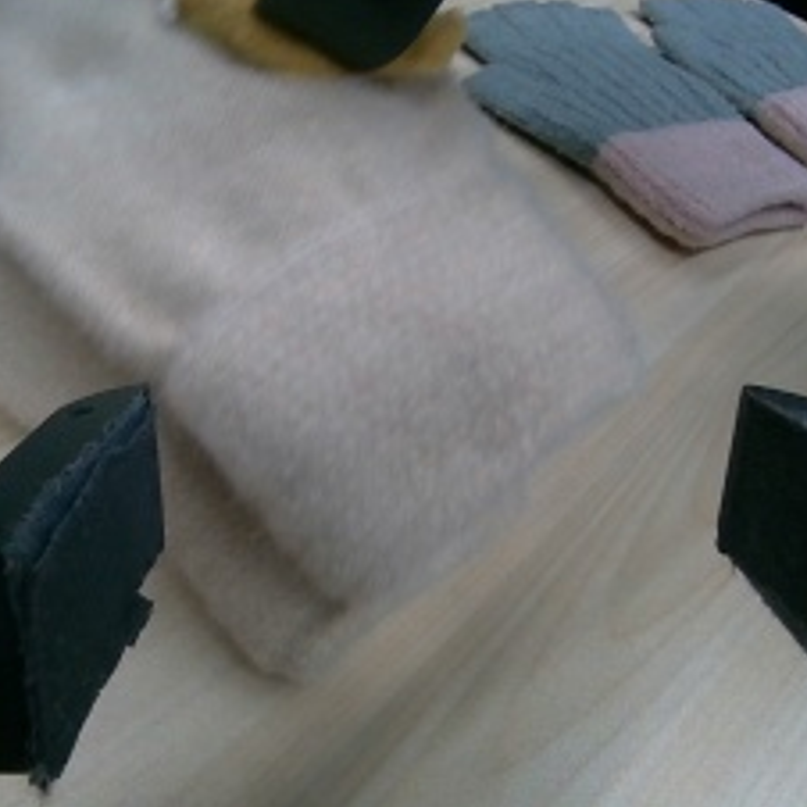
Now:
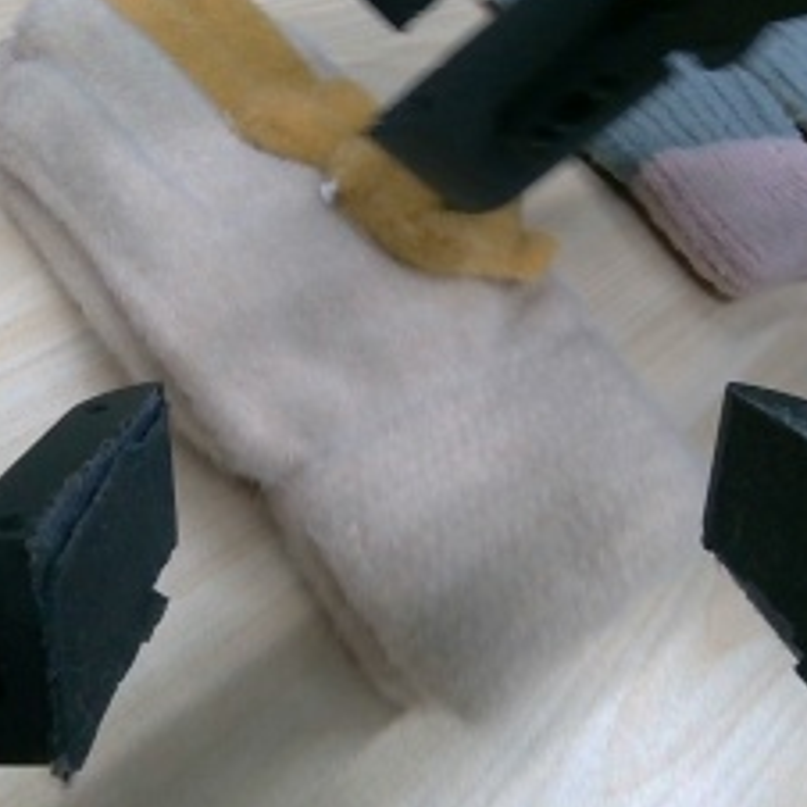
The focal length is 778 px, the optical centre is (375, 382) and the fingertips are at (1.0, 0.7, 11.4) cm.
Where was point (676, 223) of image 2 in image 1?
[634, 190]
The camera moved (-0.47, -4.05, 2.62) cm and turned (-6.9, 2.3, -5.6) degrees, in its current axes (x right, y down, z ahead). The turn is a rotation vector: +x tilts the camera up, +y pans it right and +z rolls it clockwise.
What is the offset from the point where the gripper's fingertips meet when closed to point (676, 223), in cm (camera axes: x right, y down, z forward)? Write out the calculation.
In image 1: (634, 190)
Lens distortion: small
With the camera's turn undone = (634, 190) rotated by (6.9, -2.3, 5.6) degrees = (631, 116)
Shift in y = 116 − 223 = -107 px
Pixels from centre = 116 − 382 = -266 px
Depth = (focal length × move down − pixels from centre × move ahead) / shift = (778 × (-4.05) − (-266) × 2.62) / (-107) = (-3150.9 − (-696.92)) / (-107) = -2453.98 / (-107) = 22.9 cm
Right of the camera = (x − centre x) × depth / focal length = (676 − 375) × 22.9 / 778 = 8.9 cm
Down from the camera = (y − centre y) × depth / focal length = (223 − 382) × 22.9 / 778 = -4.7 cm
Offset = (right, down, depth) − fingertips = (8.9, -4.7, 22.9) − (1.0, 0.7, 11.4) = (7.9, -5.4, 11.5) cm
Would the fingertips close on that exact spot? no
